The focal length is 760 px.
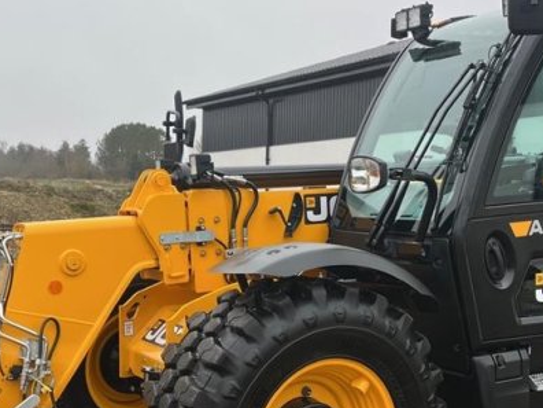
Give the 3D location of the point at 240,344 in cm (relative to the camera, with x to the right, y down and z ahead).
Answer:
(-11, 50, 272)

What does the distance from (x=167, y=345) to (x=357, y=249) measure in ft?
3.28

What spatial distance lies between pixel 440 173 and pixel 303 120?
17.6m

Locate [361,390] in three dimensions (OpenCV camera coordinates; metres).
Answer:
(0.36, 0.74, 2.97)

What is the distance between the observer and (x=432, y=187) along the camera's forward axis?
3315 mm

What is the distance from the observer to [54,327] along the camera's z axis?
343 cm

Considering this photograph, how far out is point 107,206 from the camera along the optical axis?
31382 mm

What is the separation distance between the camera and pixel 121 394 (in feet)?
13.6

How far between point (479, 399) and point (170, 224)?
1.67m

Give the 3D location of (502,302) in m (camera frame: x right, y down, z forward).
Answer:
(1.02, 0.44, 3.29)

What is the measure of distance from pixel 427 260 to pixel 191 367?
3.83 feet

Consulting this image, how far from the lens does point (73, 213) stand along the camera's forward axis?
29.8 m

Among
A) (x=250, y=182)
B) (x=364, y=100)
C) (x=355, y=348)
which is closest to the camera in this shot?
(x=355, y=348)

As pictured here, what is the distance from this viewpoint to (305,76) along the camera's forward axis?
20.1 m

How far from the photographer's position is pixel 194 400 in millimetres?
2634

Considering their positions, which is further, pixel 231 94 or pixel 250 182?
pixel 231 94

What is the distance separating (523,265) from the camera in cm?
335

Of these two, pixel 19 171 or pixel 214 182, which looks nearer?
pixel 214 182

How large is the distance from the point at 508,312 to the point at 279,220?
4.20 ft

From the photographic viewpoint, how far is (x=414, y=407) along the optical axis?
2961 mm

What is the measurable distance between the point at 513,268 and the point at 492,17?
4.18 ft

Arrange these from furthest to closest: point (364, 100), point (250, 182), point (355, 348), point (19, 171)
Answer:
point (19, 171), point (364, 100), point (250, 182), point (355, 348)

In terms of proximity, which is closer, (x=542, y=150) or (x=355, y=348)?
(x=355, y=348)
